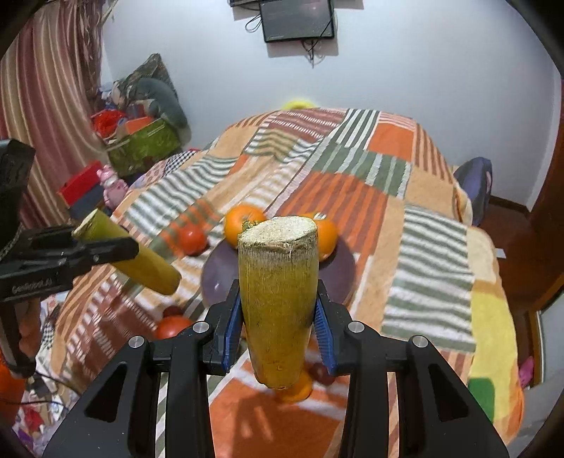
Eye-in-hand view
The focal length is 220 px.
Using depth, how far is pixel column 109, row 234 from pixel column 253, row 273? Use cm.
13.5
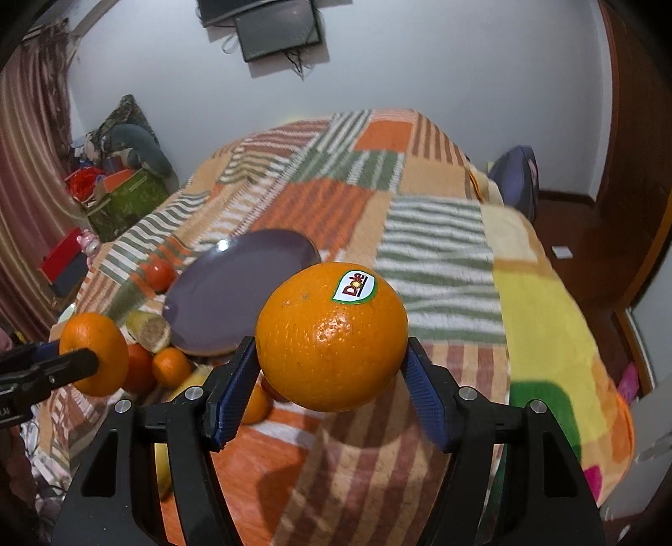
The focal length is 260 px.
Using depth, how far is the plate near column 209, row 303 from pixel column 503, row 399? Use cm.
29.3
